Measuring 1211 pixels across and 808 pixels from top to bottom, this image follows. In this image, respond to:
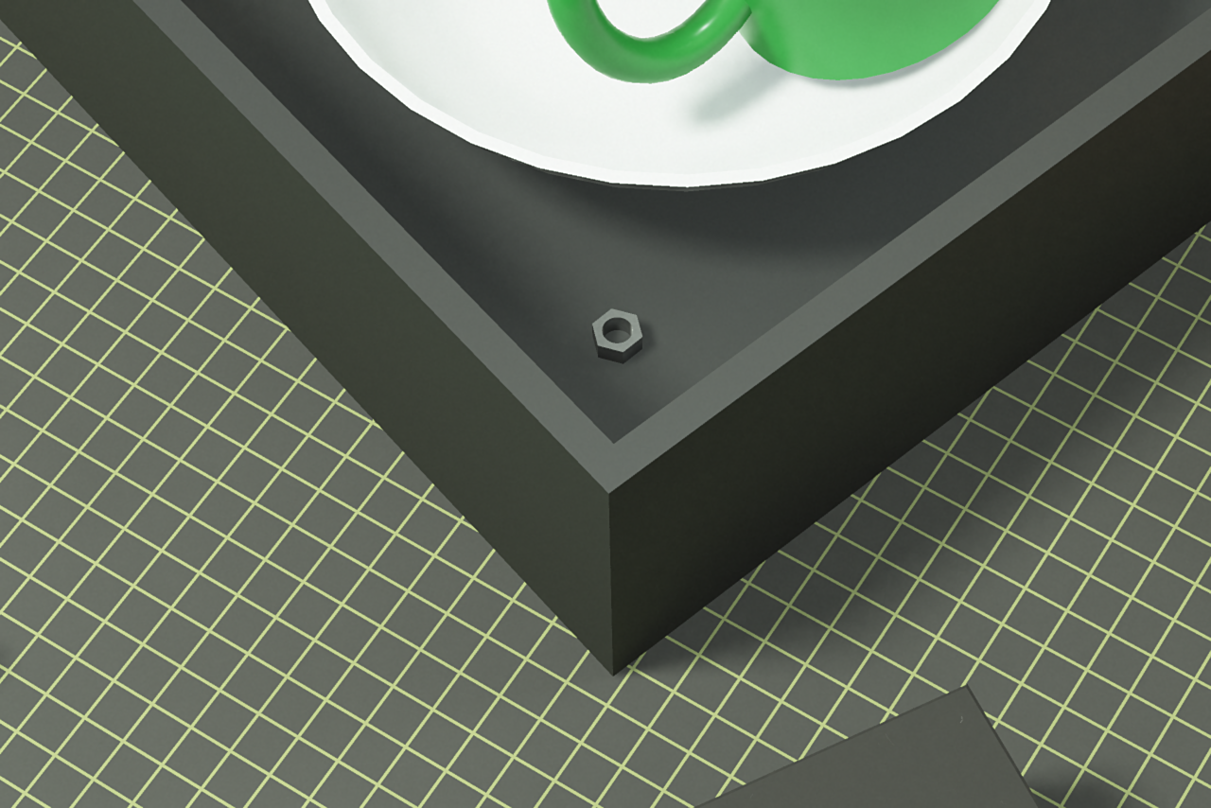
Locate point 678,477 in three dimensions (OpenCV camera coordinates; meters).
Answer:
(0.014, 0.014, 0.569)

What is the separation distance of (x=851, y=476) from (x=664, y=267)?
67mm

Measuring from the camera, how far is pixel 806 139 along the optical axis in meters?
0.66

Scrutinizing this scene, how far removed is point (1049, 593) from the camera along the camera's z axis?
625 millimetres

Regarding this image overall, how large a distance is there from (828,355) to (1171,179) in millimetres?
103

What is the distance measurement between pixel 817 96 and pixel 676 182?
67mm

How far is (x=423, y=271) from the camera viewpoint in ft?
1.89

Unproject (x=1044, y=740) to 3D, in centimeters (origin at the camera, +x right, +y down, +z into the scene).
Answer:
(8.7, 6.6, 60.8)

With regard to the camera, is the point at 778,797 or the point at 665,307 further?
the point at 665,307

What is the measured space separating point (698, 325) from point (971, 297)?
0.236 ft

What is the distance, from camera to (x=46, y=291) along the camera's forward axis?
2.183 feet

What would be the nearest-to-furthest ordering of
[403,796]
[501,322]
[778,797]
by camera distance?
1. [778,797]
2. [403,796]
3. [501,322]

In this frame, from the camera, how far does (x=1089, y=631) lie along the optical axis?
24.42 inches

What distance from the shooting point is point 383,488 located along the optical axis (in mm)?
639

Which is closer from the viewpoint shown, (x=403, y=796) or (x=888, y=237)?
(x=403, y=796)

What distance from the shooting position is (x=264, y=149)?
59.8 centimetres

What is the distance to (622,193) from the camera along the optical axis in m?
0.67

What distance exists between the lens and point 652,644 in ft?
2.03

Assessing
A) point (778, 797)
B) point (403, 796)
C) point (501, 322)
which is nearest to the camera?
point (778, 797)

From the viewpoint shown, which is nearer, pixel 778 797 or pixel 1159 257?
pixel 778 797

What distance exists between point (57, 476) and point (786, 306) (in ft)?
0.52

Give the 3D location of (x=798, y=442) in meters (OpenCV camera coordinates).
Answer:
(0.038, 0.007, 0.597)

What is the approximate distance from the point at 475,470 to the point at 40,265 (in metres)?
0.12
